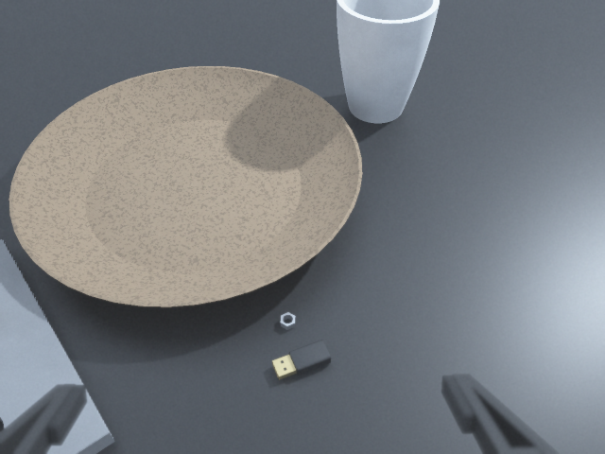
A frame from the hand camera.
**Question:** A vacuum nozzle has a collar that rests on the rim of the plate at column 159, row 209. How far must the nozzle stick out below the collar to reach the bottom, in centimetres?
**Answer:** 2.6

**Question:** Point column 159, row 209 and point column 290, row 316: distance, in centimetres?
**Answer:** 14.4

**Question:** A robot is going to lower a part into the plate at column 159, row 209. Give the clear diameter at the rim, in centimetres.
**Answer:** 26.5

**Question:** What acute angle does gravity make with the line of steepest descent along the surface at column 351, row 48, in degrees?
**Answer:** 6

